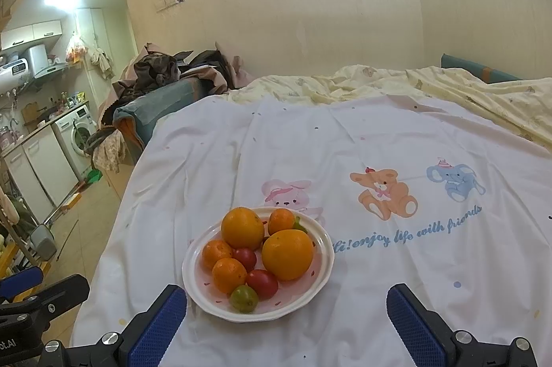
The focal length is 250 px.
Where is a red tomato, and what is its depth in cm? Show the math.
Position in the image: (261, 281)
Opposite edges: (252, 270), (273, 294)
Size in pixels = sqrt((273 - 252)**2 + (294 - 270)**2) = 32 px
Physical size ~ 3.8 cm
Distance from the camera = focal length * physical size / size in pixels = 250 * 3.8 / 32 = 29.7 cm
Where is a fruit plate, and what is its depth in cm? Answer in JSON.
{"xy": [292, 296], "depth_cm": 27.5}
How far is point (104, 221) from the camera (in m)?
1.35
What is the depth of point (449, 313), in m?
0.21
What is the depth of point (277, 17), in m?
1.17
